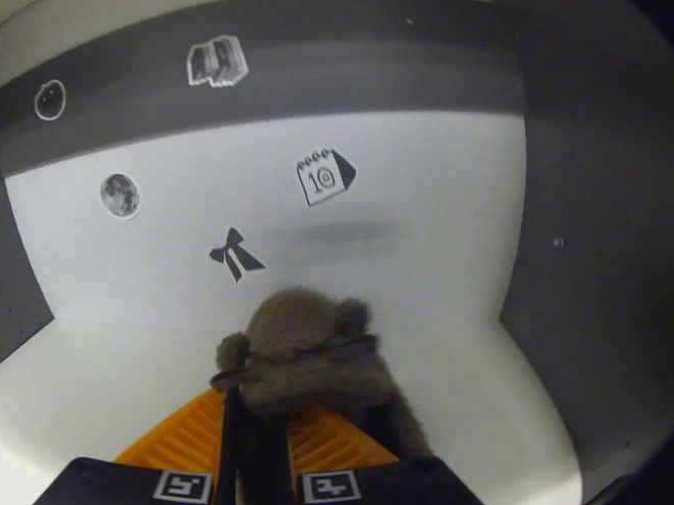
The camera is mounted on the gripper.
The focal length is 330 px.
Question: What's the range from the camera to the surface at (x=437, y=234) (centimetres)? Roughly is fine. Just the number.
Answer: 25

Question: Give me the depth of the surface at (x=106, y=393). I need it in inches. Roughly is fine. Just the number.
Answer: 7

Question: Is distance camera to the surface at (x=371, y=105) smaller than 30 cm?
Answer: Yes.

